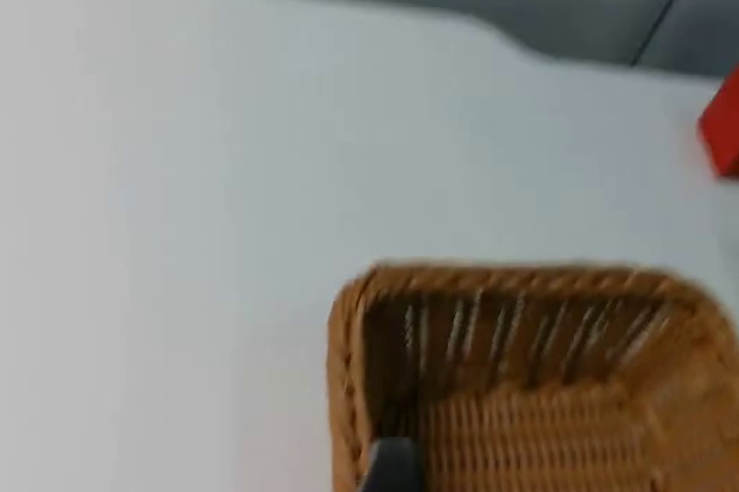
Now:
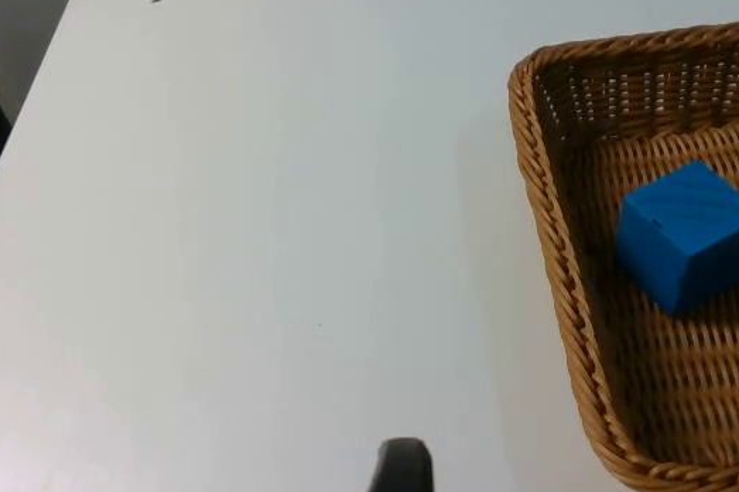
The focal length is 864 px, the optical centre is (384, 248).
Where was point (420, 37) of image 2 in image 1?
[196, 158]
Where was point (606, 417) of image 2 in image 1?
out of view
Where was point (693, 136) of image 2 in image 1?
[538, 398]
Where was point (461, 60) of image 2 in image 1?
[250, 208]
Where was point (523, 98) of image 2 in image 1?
[347, 357]
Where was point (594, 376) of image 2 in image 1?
out of view
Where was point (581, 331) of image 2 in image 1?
out of view
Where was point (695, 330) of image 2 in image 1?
out of view
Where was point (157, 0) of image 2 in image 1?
out of view
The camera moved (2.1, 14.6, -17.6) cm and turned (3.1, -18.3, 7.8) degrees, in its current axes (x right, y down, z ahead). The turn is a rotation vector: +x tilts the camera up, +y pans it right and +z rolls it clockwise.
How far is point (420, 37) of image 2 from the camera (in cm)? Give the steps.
Match in image 1: (196, 158)
Lens distortion: small
With the camera's turn undone = (196, 158) rotated by (-3.1, 18.3, -7.8) degrees = (468, 214)
Parallax in y = 214 − 37 = 177 px
Pixels from centre = 214 − 248 = -34 px
Depth = (focal length × move down − pixels from centre × move ahead) ÷ parallax = (864 × 14.6 − (-34) × (-17.6)) ÷ 177 = (12614.4 − 598.4) ÷ 177 = 12016 ÷ 177 = 67.9 cm
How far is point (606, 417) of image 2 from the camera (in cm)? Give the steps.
Match in image 1: out of view, so can't triangulate
Estimated depth ≈ 37.1 cm
